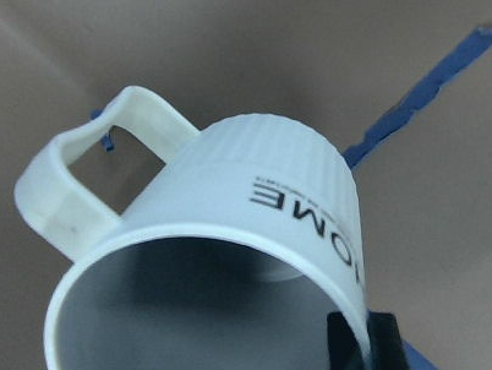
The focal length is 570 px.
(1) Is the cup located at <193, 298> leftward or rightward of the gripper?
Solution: It's left for the cup located at <193, 298>.
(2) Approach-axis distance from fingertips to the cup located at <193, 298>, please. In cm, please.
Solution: Around 4.7 cm forward.
